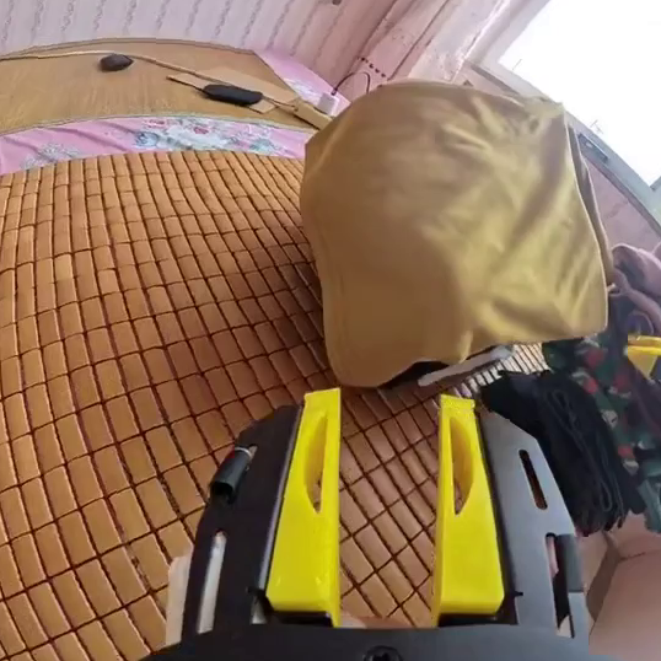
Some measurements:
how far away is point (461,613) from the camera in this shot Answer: 4.8 cm
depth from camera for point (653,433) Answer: 24.9 cm
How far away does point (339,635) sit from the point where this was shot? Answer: 4.2 cm
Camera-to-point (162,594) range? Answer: 20.3 cm
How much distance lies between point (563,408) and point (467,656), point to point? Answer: 38.1 cm
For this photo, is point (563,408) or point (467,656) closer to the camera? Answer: point (467,656)
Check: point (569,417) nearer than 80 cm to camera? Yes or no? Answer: yes
